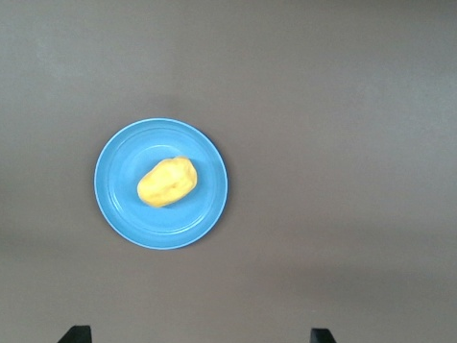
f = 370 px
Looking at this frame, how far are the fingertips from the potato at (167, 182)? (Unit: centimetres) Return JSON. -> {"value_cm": 37.6}
